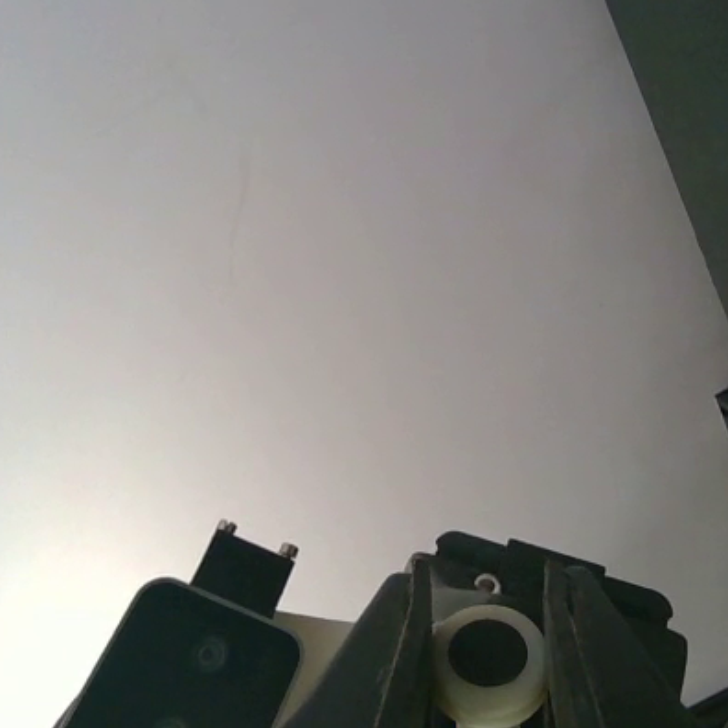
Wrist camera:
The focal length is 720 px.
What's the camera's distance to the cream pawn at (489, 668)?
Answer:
Approx. 8.1 centimetres.
